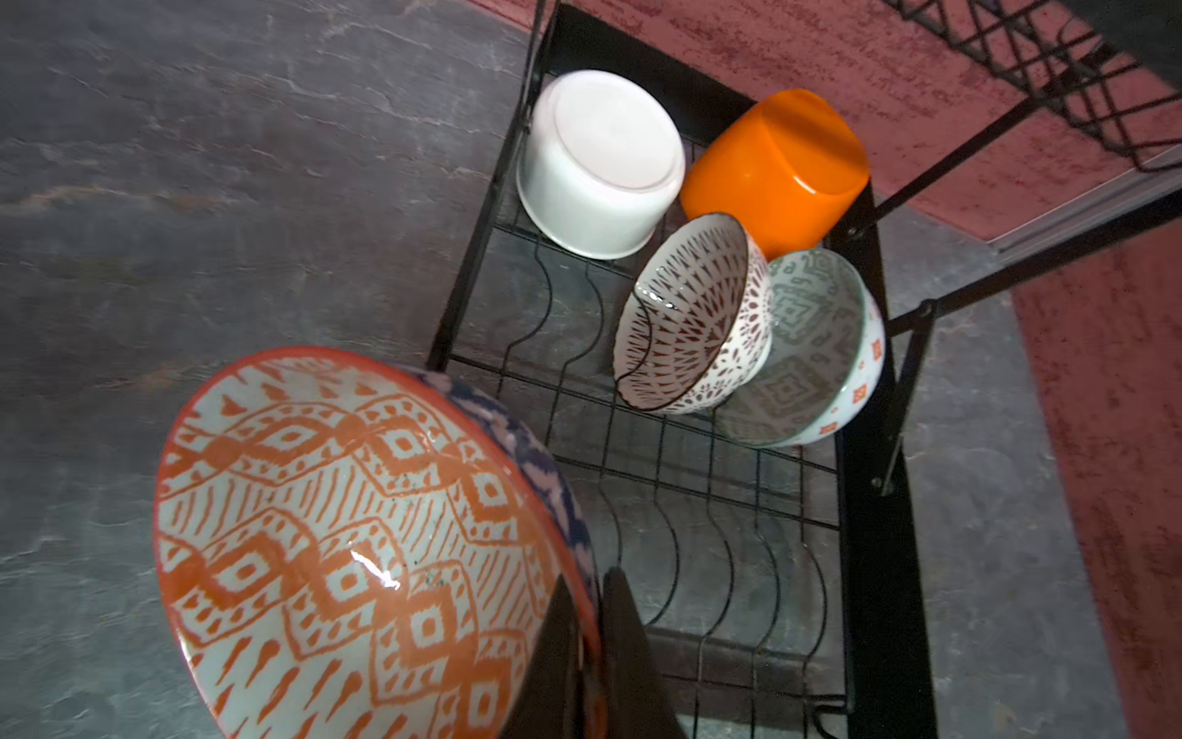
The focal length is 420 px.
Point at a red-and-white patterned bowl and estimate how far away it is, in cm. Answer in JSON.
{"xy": [363, 552], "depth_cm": 13.6}
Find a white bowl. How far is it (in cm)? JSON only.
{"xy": [601, 170], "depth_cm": 24.2}
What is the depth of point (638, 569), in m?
0.252
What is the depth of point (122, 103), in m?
0.246
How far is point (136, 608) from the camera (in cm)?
18.1
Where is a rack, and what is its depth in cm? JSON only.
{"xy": [761, 547], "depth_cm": 28.3}
